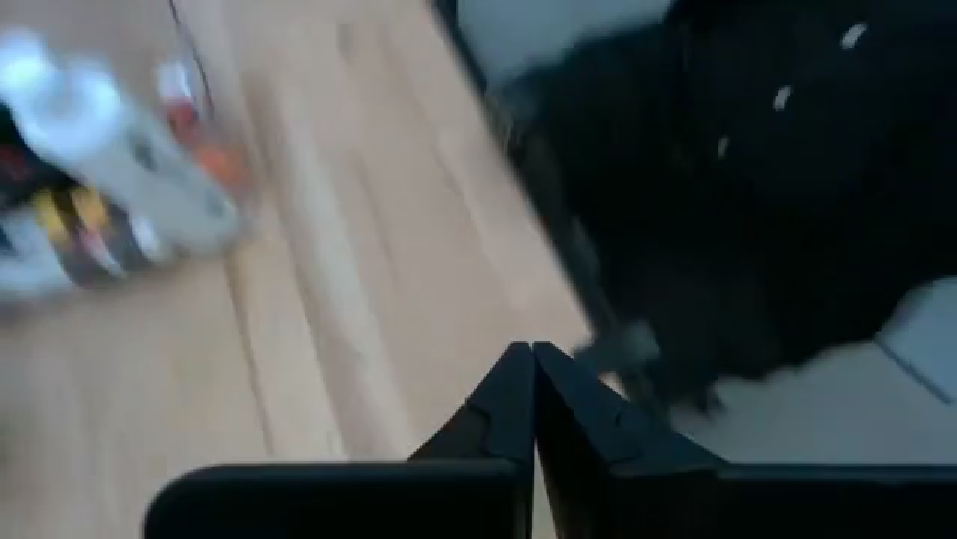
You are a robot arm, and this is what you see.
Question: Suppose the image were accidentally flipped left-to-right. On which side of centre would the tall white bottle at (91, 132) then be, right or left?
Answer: right

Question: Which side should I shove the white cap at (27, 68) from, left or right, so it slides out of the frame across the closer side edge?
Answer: right

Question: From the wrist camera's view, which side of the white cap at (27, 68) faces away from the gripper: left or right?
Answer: left

